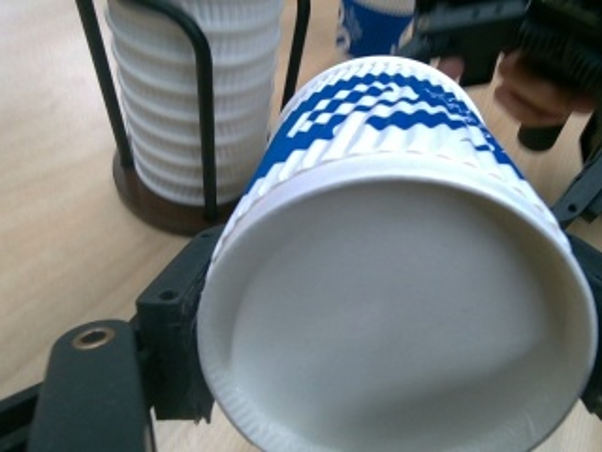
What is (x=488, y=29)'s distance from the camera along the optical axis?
171 millimetres

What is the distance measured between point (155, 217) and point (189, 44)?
10.3cm

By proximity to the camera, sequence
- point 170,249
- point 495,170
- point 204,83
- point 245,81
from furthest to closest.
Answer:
point 170,249 → point 245,81 → point 204,83 → point 495,170

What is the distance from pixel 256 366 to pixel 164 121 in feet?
0.525

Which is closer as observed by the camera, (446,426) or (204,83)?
(446,426)

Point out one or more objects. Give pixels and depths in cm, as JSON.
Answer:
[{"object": "cup", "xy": [390, 283], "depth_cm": 6.4}]

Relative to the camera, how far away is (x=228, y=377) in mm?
74

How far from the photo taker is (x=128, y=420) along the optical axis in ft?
0.167

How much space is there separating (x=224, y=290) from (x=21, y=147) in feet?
0.857

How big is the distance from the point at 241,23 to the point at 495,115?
0.302 m

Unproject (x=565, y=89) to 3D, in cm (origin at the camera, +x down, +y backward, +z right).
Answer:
(-6.6, -18.4, 12.7)

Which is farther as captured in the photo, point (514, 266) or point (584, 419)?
point (584, 419)

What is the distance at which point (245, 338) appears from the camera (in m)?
0.071

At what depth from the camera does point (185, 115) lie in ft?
0.645

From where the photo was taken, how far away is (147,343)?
72mm

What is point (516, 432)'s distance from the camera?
0.069 m

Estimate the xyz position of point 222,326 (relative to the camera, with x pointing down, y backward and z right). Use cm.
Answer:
(1.7, -7.0, -1.3)

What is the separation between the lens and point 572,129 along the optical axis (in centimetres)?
39.9
